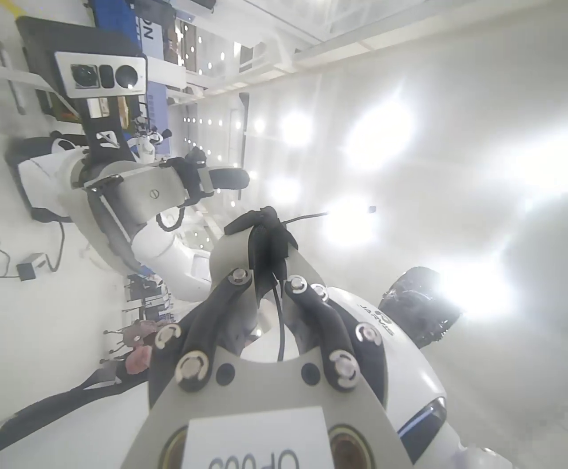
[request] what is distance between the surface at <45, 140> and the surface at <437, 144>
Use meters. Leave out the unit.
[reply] 4.85
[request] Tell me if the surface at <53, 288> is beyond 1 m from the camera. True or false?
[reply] true
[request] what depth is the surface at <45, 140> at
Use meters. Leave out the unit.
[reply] 1.52
